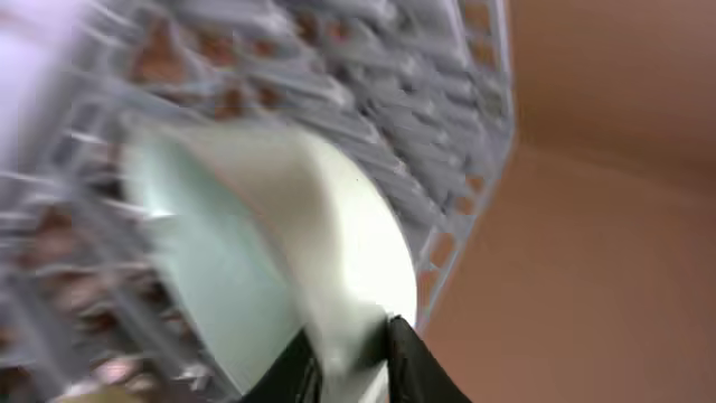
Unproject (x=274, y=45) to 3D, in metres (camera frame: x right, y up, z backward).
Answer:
(-0.052, 0.102, -0.237)

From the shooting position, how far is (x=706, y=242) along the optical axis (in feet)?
1.73

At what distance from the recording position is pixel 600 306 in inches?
21.93

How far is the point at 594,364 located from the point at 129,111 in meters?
0.66

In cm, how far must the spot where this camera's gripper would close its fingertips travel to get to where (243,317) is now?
6.6

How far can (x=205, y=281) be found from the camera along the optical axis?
147mm

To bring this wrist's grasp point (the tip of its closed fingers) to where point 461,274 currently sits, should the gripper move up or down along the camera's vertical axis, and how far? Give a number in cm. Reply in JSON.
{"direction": "down", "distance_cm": 10.0}

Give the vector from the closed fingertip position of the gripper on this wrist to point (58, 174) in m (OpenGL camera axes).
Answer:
(-0.138, 0.047, -0.073)

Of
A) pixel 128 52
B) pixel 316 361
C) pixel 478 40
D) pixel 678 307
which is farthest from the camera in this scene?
pixel 678 307

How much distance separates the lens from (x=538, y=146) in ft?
2.18

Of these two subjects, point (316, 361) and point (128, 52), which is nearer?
point (316, 361)

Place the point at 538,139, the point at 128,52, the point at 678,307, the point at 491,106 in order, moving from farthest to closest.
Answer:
the point at 538,139 → the point at 678,307 → the point at 491,106 → the point at 128,52

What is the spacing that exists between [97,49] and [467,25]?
29.5cm

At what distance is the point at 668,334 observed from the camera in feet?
1.68

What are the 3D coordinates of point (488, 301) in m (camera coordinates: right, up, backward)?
(0.231, -0.175, -0.625)

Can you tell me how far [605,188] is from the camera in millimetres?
604

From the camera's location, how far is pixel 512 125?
484mm

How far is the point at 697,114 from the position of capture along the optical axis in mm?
429

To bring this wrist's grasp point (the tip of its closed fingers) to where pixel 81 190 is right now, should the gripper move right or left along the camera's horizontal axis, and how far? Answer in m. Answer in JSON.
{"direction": "left", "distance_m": 0.135}

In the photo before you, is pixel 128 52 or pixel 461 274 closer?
pixel 128 52

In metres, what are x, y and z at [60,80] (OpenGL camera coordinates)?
(-0.128, 0.053, -0.157)

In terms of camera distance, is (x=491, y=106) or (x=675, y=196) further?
(x=675, y=196)

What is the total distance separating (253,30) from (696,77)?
17.91 inches

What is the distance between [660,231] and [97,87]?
0.71 m

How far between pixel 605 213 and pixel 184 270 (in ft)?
2.16

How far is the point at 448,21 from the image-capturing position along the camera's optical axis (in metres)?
0.34

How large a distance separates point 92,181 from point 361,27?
0.22m
